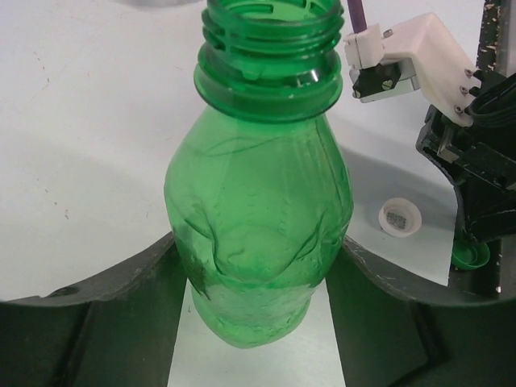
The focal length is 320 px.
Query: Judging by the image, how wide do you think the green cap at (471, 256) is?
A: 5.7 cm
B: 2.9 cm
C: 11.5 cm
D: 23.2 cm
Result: B
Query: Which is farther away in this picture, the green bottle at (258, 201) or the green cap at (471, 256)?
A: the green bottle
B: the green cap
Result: B
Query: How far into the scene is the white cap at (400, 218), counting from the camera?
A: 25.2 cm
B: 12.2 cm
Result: A
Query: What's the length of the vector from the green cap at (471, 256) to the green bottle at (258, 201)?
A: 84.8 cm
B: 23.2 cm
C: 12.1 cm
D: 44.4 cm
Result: B
